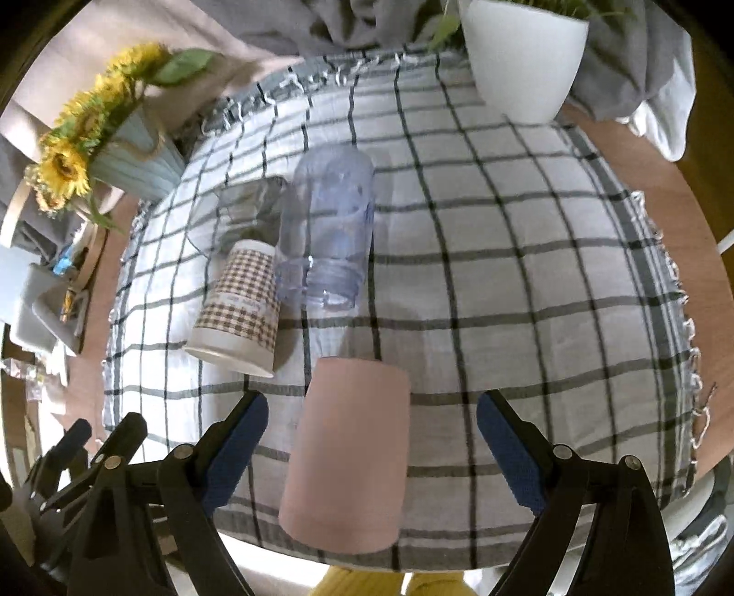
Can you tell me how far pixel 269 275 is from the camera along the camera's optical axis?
201 mm

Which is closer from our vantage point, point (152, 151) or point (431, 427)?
point (431, 427)

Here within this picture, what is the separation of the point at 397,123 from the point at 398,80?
0.12 metres

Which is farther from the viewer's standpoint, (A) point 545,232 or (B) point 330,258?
(A) point 545,232

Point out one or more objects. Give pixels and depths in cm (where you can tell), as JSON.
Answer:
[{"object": "clear plastic bottle", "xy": [328, 225]}, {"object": "checked paper cup", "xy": [239, 304], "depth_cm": 17.9}, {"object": "dark clear square cup", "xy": [250, 206]}, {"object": "pink cup", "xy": [348, 454]}, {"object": "white plant pot", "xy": [522, 55]}]

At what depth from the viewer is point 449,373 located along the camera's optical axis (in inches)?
7.41

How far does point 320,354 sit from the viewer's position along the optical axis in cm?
21.4

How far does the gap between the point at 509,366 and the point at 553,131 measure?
278 millimetres

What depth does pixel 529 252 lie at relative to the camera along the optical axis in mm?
197

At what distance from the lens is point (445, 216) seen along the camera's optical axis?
0.22m

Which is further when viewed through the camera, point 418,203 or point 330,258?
point 418,203

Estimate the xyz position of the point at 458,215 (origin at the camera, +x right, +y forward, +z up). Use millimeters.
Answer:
(76, 221, 84)

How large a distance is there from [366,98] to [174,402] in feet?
1.45

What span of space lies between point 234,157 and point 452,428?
1.396 ft

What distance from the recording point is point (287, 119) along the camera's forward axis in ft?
1.07

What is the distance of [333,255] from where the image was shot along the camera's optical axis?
17.3cm

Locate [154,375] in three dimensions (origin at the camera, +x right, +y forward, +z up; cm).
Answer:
(-25.3, 25.4, -7.1)

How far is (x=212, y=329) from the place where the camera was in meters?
0.17
